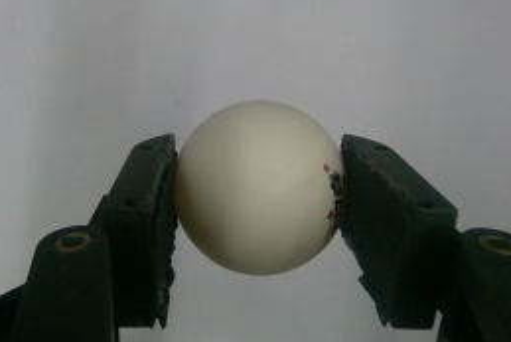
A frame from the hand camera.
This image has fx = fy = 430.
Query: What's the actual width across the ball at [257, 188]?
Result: 3.3 centimeters
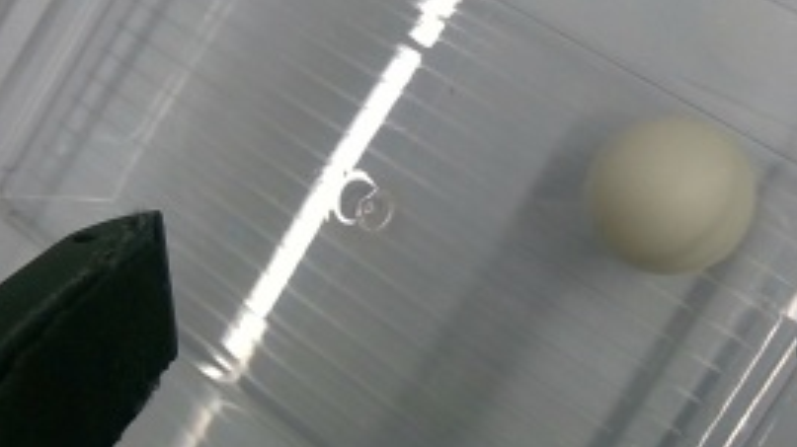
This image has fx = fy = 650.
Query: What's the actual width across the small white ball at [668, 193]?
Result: 4.7 centimeters
